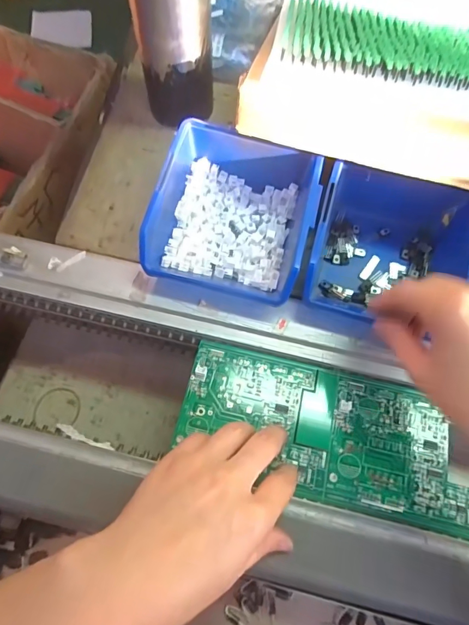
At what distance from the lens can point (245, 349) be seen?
1.089 feet

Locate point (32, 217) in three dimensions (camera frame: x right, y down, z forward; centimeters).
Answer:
(-22.7, -10.6, 47.5)

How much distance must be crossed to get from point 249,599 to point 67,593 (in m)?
0.160

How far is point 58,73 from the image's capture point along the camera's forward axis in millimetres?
567

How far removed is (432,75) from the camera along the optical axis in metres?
0.429

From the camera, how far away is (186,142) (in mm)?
345

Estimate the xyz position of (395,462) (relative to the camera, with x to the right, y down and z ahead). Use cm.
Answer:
(11.5, 10.7, 30.1)

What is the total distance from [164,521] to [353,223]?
11.33 inches

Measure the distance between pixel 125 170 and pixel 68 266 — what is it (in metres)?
0.117

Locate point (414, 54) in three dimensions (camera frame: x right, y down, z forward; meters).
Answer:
(0.184, -0.262, 0.431)

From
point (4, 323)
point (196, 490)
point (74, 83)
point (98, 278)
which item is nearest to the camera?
point (196, 490)

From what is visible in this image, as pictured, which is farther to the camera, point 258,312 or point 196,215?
point 196,215

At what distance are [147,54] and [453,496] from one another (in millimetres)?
413

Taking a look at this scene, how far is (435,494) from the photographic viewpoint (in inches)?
11.48

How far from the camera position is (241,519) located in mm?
215

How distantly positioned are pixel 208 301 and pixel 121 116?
0.226m

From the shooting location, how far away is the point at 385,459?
0.302 metres

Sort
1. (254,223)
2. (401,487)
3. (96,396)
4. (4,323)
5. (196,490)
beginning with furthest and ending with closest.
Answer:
(4,323)
(96,396)
(254,223)
(401,487)
(196,490)

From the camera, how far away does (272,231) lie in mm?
365

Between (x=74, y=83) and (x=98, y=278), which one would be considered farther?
(x=74, y=83)

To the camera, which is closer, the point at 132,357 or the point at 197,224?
the point at 197,224

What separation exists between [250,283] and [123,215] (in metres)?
0.138

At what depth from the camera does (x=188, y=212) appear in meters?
0.367
